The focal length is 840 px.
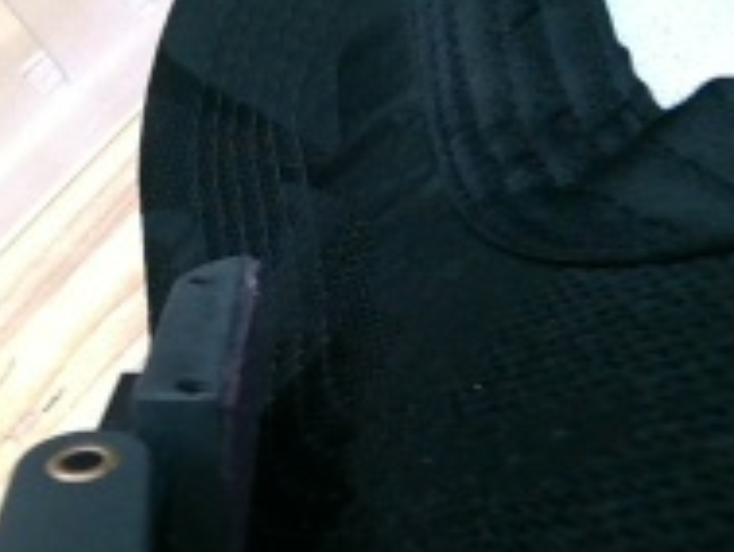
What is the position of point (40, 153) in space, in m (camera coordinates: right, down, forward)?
(-0.099, -0.037, 0.247)

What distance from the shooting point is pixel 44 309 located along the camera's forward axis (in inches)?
9.11

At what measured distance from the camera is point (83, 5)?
238 mm

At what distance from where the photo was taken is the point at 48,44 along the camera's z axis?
23.4 cm

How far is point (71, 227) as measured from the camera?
0.248 metres

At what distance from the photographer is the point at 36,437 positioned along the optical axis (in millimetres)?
207

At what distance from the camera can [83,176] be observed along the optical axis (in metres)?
0.260

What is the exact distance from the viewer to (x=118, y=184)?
25.3 cm

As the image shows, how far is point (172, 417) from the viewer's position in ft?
0.261

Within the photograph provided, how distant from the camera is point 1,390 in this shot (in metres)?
0.219
